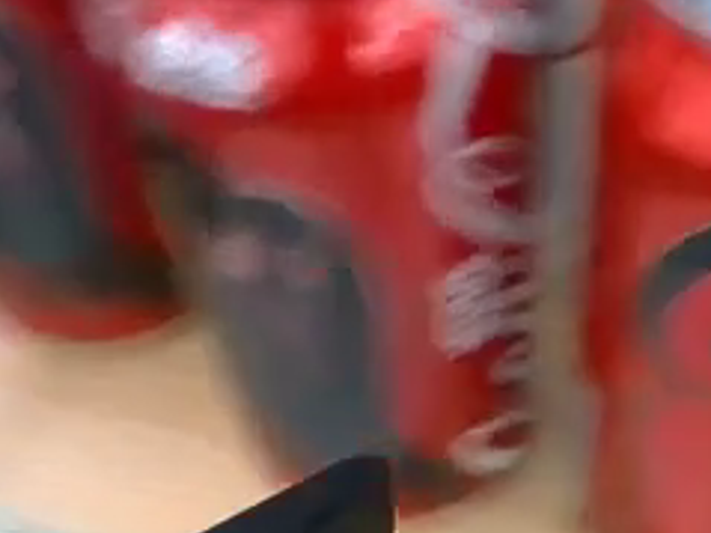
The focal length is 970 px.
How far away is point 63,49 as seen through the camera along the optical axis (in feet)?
0.62

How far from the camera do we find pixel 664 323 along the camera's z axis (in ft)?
0.42

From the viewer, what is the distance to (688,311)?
12.2cm

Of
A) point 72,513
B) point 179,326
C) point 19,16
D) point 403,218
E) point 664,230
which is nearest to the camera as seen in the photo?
point 664,230

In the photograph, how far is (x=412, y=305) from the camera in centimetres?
15.3

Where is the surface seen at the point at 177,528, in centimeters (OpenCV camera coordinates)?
(-3.5, 5.4, 20.8)

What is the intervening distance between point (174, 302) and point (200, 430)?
33 millimetres

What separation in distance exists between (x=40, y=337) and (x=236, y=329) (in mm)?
93

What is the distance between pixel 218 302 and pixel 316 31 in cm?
5.4

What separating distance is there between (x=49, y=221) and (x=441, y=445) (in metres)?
0.09

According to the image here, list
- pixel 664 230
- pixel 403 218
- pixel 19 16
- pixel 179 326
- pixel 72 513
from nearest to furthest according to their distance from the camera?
pixel 664 230
pixel 403 218
pixel 19 16
pixel 72 513
pixel 179 326

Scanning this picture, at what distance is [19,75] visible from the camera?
19.0 cm

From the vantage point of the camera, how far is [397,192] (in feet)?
0.45

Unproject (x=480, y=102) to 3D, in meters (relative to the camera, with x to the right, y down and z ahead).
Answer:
(0.017, -0.022, 0.134)

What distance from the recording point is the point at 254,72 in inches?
4.97

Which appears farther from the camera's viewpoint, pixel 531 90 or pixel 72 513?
pixel 72 513

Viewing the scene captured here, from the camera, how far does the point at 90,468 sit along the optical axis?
0.22 meters

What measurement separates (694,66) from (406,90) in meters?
0.04

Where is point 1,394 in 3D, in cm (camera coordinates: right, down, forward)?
(-7.7, 2.9, 24.0)

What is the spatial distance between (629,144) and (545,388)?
0.11 meters

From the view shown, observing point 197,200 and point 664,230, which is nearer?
point 664,230

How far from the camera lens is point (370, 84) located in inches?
4.97
